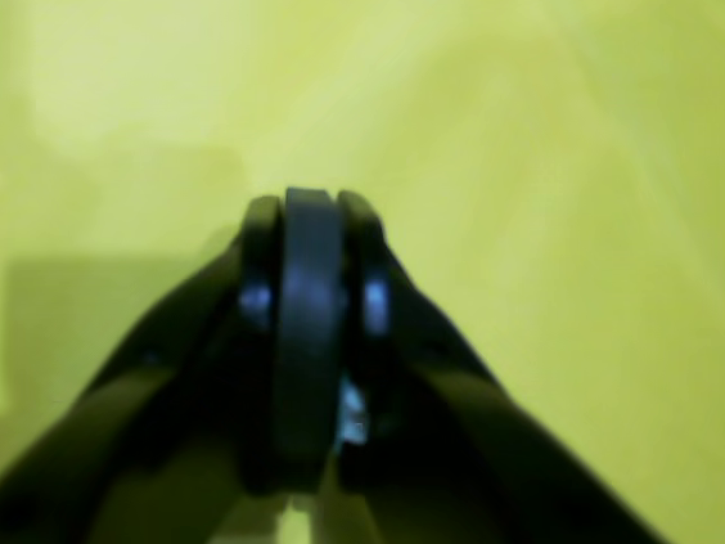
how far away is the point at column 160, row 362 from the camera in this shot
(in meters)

0.083m

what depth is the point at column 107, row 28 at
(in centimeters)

15.1cm

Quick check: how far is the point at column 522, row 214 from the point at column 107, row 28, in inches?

4.0in

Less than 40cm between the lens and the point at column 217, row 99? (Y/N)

Y

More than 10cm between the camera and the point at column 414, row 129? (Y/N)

Y

